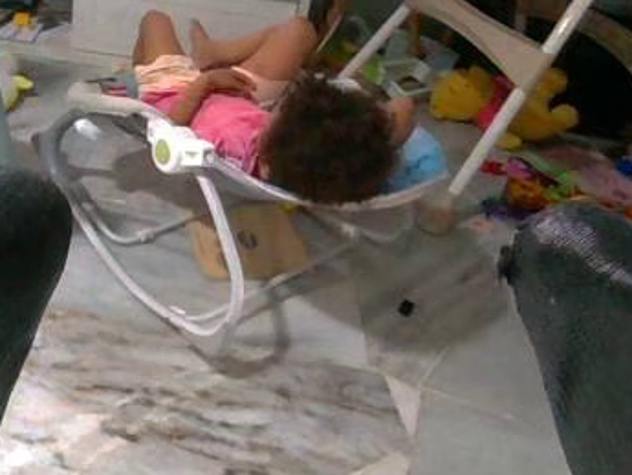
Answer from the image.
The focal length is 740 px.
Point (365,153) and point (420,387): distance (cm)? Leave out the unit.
40.6
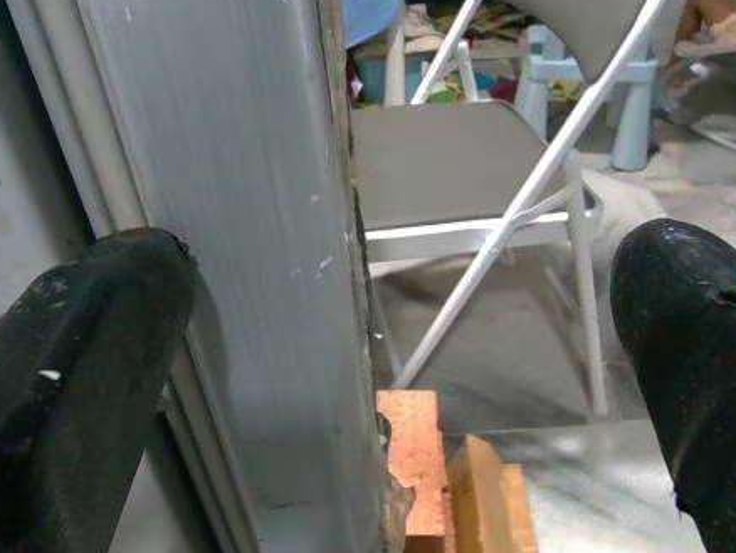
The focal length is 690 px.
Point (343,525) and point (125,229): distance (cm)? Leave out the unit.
8.4
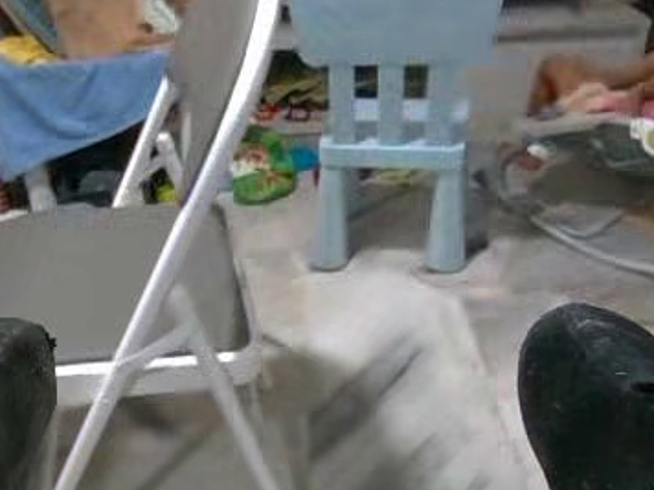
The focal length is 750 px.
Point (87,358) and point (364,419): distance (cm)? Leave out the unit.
58.8
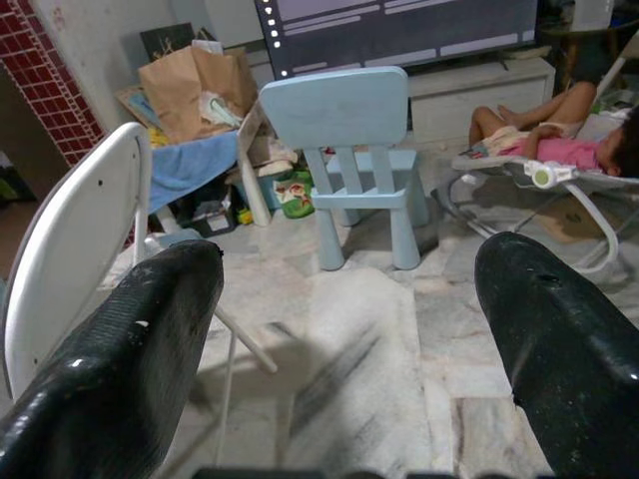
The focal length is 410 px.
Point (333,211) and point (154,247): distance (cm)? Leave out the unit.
83.4
